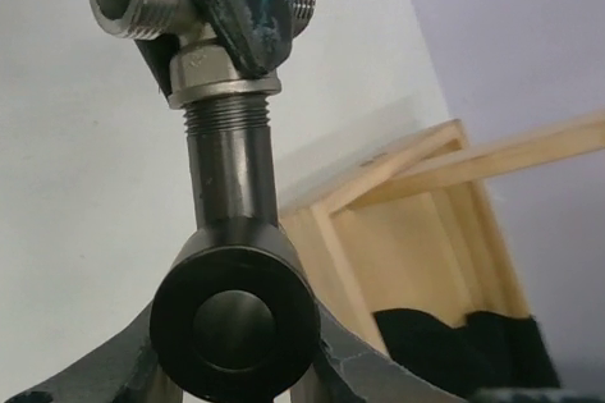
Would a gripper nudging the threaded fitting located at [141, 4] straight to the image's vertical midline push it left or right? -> right
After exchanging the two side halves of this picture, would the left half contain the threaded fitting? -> no
